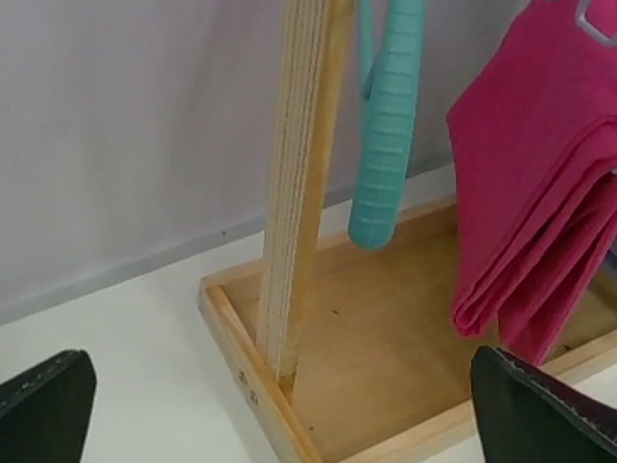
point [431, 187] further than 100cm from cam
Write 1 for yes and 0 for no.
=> 0
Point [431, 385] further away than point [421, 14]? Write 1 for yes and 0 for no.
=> 1
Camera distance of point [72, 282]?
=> 67.6cm
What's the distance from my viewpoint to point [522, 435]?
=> 11.6cm
